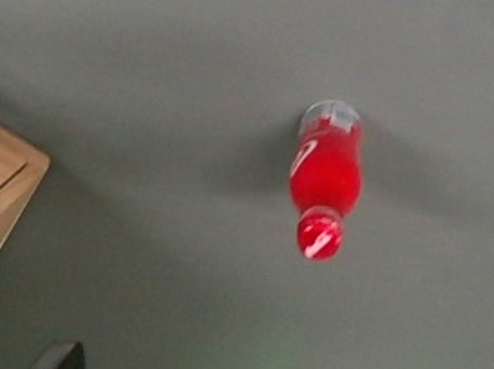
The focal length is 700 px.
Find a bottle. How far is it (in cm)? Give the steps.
Pixel: (326, 179)
Edges: (288, 181), (360, 178)
Apparent size = √((360 − 288)² + (181 − 178)²) = 72 px
Physical size ≈ 5.1 cm
Depth = focal length × physical size / apparent size = 700 × 5.1 / 72 = 49.6 cm
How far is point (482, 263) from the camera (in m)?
0.645
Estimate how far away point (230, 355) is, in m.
0.690
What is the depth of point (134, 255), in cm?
65.3
